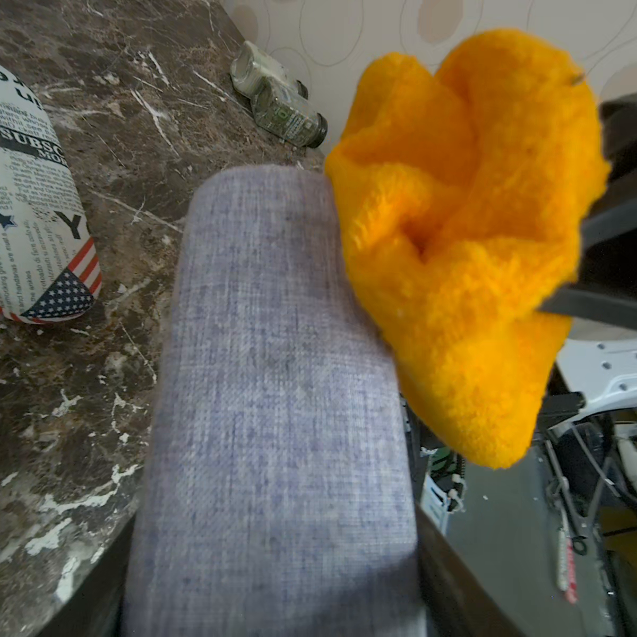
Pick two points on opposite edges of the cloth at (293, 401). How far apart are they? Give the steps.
Physical span ≈ 5.4 cm
Edges: (156, 401), (398, 401)
Span in pixels = 398 − 156 = 242 px
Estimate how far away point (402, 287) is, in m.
0.076
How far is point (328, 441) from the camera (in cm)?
7.5
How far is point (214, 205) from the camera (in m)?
0.094
